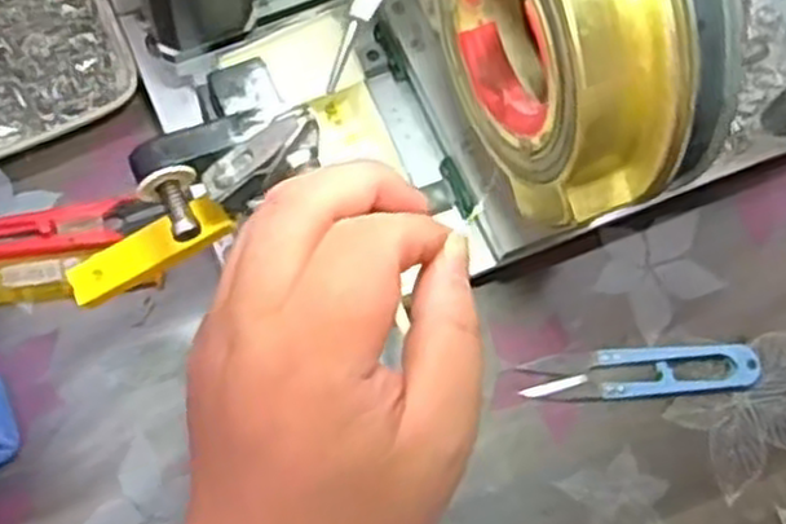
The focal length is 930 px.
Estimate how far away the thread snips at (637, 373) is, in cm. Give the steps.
Opposite edges: (512, 373), (761, 358)
Physical size ~ 11.0 cm
Apparent size = sqrt((761 - 512)**2 + (373 - 358)**2) = 249 px
Distance from the camera = focal length * physical size / apparent size = 930 * 11.0 / 249 = 41.1 cm
